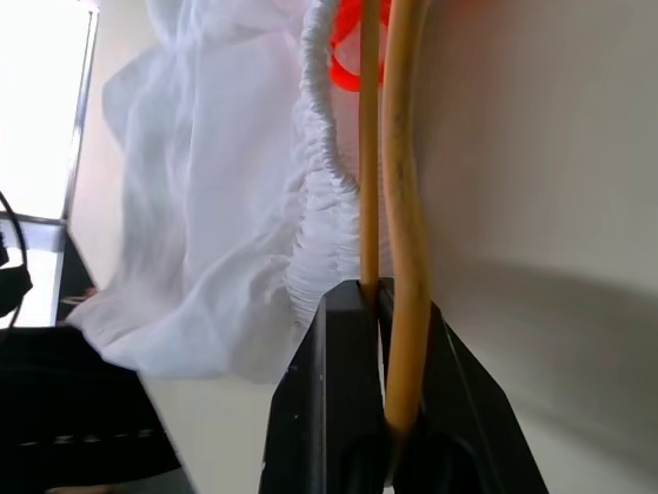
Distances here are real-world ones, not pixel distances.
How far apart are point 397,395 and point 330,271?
0.047 metres

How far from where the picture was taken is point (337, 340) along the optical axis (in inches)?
2.74

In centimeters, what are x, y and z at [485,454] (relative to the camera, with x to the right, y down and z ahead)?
(1.9, 2.6, 5.7)

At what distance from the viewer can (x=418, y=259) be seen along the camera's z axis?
61 millimetres

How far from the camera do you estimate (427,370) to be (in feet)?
0.214

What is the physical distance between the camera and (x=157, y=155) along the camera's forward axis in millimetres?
284

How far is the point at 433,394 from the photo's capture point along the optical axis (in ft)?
0.204

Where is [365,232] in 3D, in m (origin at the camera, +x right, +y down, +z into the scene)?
(0.007, -0.003, 0.088)

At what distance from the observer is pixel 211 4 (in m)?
0.207

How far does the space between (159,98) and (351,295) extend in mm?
245

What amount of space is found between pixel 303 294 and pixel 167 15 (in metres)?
0.227

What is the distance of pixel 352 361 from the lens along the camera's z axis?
66mm

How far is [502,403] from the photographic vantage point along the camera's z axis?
6.4cm

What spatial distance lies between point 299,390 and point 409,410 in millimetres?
15

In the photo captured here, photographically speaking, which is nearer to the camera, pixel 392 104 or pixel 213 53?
pixel 392 104

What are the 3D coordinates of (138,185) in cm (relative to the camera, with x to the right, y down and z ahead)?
(-12.4, -4.0, 29.9)

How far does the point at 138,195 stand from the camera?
299 mm

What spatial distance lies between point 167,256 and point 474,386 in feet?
0.773

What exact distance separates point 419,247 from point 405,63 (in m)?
0.023
